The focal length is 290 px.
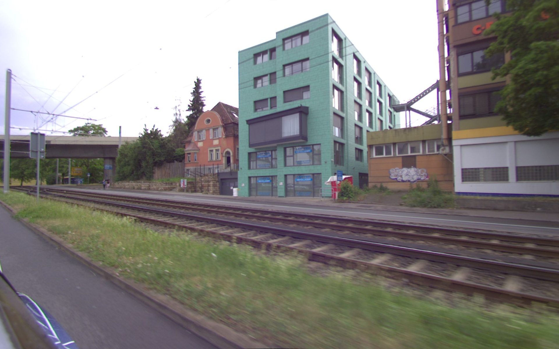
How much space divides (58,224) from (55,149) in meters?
68.1

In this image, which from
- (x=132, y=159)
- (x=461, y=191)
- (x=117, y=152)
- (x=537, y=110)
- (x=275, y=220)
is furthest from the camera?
(x=117, y=152)

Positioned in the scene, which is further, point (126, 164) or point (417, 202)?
point (126, 164)

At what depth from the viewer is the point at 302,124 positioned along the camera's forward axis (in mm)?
29549

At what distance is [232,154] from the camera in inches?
1693

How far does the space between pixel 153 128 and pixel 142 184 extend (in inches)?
353

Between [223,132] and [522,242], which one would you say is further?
[223,132]

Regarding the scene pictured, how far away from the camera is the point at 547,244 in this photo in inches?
261

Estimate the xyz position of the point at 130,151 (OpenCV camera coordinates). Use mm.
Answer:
(-25156, -3741, 50514)

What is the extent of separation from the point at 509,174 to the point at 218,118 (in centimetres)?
3626

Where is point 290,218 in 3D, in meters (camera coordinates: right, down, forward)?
(0.61, 1.79, 11.84)

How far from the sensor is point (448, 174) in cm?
2535

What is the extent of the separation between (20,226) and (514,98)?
23642mm

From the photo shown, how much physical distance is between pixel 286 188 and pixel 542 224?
22.3 metres

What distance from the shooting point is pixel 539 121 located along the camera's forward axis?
47.9 feet

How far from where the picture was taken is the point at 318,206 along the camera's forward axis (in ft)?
67.1

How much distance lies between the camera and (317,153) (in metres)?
30.0

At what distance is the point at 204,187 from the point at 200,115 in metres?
22.9

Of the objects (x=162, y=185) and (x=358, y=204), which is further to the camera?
(x=162, y=185)

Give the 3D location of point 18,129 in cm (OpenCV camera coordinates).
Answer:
(-2227, -369, 2524)

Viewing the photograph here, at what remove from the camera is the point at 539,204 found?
569 inches

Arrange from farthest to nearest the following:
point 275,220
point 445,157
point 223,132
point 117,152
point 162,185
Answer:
point 117,152
point 223,132
point 162,185
point 445,157
point 275,220

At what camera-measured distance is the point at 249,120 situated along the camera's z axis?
35.9m
